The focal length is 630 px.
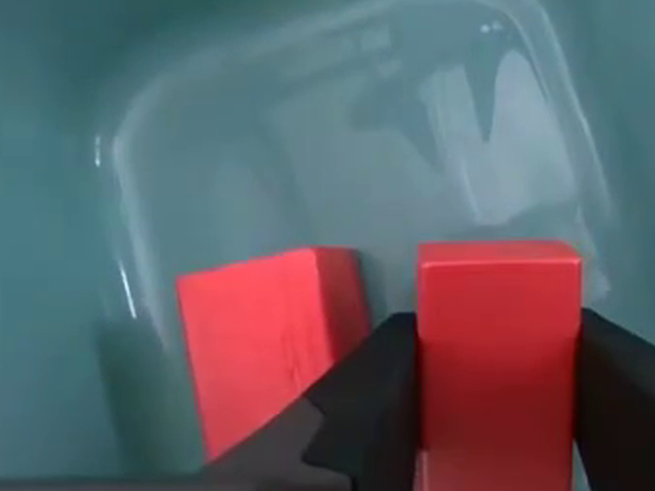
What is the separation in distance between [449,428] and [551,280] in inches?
1.05

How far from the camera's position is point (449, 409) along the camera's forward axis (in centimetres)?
9.0

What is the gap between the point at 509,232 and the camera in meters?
0.138

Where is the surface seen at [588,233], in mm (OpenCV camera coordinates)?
(60, -3, 134)

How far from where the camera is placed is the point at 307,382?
115mm

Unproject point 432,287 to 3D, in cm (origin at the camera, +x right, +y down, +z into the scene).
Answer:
(1.5, 0.6, 8.7)

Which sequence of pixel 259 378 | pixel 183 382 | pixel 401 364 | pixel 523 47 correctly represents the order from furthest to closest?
pixel 183 382 > pixel 523 47 > pixel 259 378 > pixel 401 364

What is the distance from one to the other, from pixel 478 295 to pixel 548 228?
0.193 ft

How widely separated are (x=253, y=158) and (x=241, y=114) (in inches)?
0.46

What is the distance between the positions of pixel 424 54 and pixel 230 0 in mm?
50

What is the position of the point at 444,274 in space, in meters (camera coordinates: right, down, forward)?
(0.017, 0.004, 0.086)

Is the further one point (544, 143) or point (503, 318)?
point (544, 143)

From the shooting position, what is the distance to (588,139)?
5.31 inches

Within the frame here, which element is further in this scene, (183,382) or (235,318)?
(183,382)

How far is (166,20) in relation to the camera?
0.523 feet

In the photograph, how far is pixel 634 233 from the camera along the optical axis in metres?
0.130

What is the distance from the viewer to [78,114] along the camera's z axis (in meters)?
0.166

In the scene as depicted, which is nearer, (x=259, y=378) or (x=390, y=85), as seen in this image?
(x=259, y=378)

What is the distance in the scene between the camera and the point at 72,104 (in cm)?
16.5

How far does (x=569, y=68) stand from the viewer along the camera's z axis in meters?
0.136

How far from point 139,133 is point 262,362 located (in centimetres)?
7.8

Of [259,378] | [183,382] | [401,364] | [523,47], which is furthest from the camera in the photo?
[183,382]

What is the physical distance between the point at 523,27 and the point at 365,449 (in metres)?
0.114
